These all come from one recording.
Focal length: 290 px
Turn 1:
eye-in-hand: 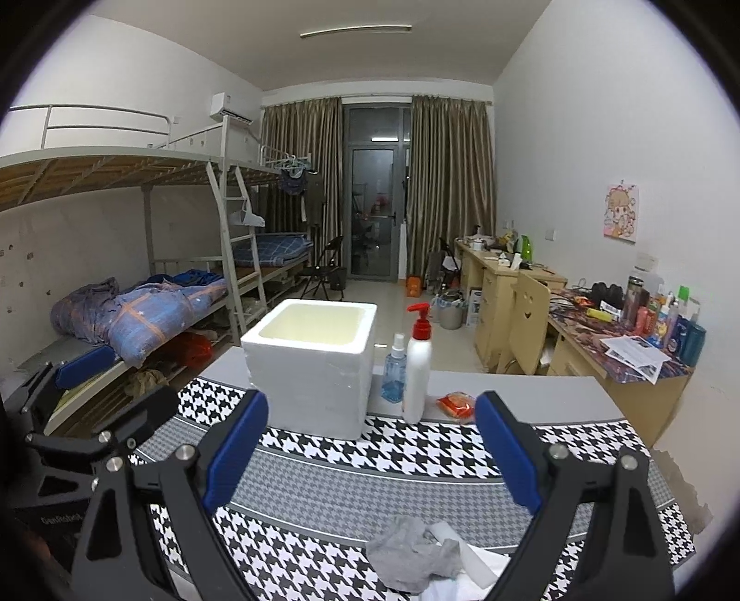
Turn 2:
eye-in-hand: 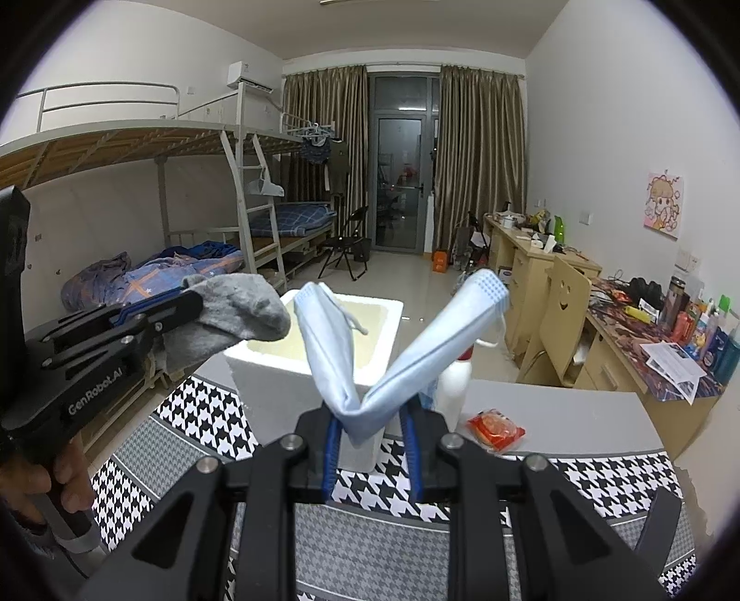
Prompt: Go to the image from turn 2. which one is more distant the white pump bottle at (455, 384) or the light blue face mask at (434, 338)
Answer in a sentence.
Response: Depth comparison of the white pump bottle at (455, 384) and the light blue face mask at (434, 338): the farther is the white pump bottle.

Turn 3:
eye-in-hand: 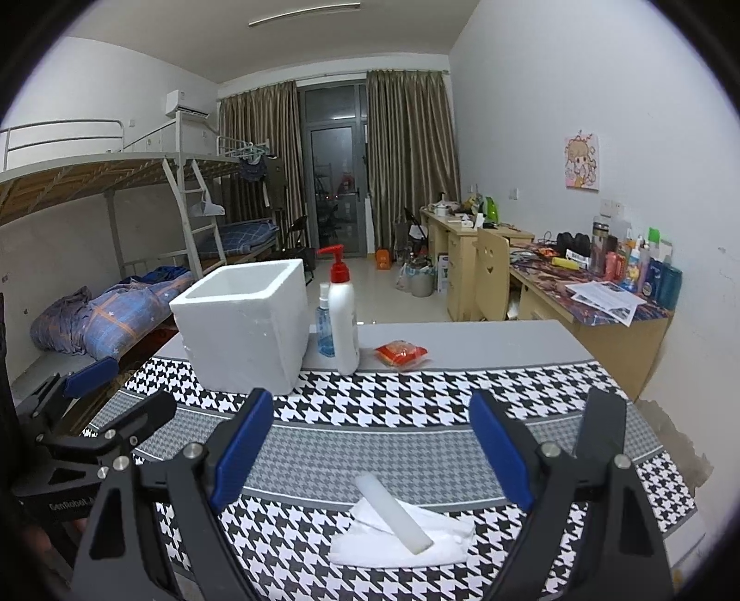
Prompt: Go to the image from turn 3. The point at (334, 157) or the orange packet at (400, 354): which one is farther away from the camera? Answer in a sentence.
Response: Measured from the camera, the farther of the point at (334, 157) and the orange packet at (400, 354) is the point at (334, 157).

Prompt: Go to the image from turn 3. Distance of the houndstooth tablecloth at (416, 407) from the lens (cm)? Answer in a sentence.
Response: The range from the camera to the houndstooth tablecloth at (416, 407) is 36.6 cm.

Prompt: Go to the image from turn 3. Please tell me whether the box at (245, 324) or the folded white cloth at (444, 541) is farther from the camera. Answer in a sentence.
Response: Between the folded white cloth at (444, 541) and the box at (245, 324), the one that lies farther from the camera is the box.

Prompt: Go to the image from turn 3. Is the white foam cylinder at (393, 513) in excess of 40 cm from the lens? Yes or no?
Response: no

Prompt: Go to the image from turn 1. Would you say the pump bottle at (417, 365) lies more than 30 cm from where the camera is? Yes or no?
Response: yes

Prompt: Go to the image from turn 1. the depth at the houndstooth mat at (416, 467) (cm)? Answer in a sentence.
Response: The estimated depth of the houndstooth mat at (416, 467) from the camera is 35.2 cm.

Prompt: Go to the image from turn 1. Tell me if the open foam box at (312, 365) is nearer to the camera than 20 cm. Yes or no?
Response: no

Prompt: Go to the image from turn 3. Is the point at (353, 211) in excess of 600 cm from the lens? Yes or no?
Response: no

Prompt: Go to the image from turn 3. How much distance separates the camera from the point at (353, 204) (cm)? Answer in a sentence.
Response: The depth of the point at (353, 204) is 374.4 cm.

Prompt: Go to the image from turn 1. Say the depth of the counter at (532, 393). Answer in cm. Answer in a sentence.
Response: The photo places the counter at (532, 393) at a depth of 49.8 cm.

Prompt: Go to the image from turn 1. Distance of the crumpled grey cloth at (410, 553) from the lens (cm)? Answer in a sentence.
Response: The depth at the crumpled grey cloth at (410, 553) is 22.0 cm.

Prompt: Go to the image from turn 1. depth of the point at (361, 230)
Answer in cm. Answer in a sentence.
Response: The distance between the lens and the point at (361, 230) is 392.6 cm.

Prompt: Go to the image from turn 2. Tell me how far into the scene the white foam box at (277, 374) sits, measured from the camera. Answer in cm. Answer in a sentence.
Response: The estimated depth of the white foam box at (277, 374) from the camera is 26.1 cm.

